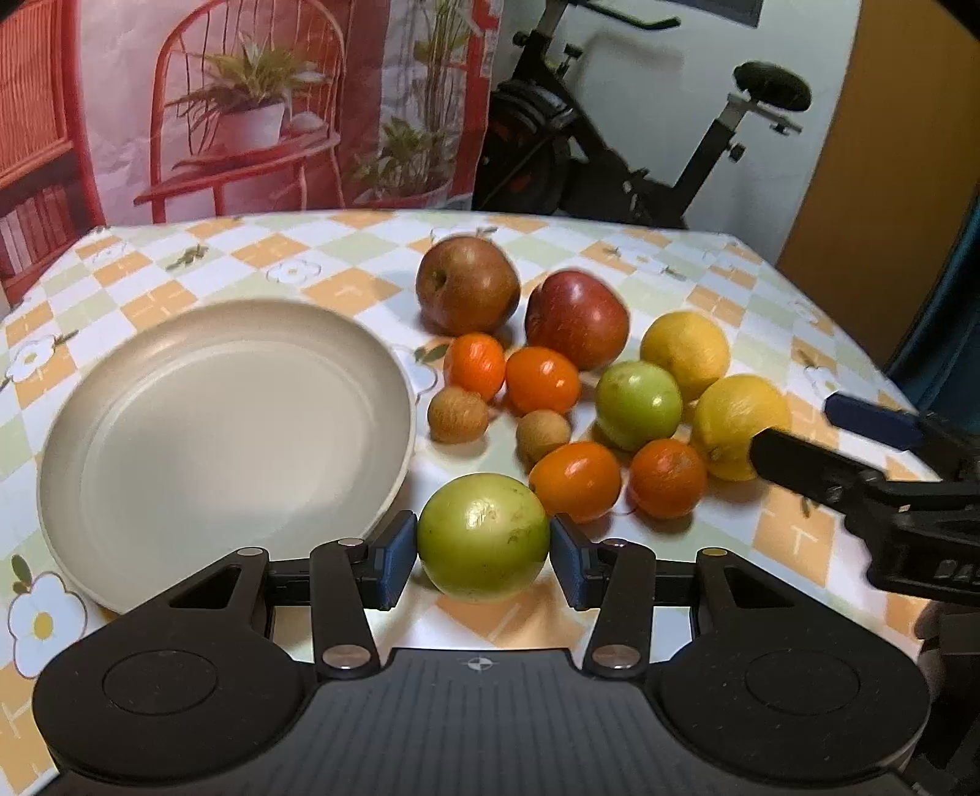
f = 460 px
**I need the width of the red apple near (573, 316). Tell me briefly.**
About 60 mm across.

**Depth reading at the plate near (256, 421)? Tell me briefly.**
Looks like 211 mm.

**Could you check which is nearer to the camera, the green apple near (637, 399) or the green fruit near (481, 540)? Answer in a sentence.**
The green fruit is in front.

